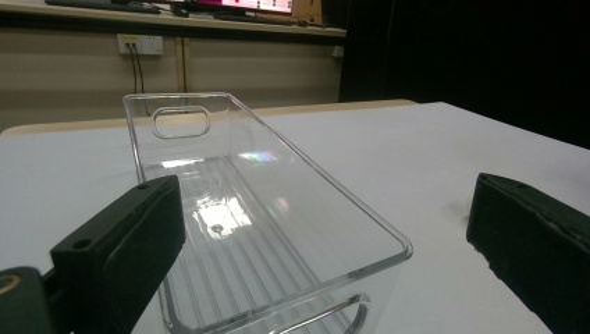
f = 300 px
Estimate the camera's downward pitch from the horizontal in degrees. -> approximately 28 deg
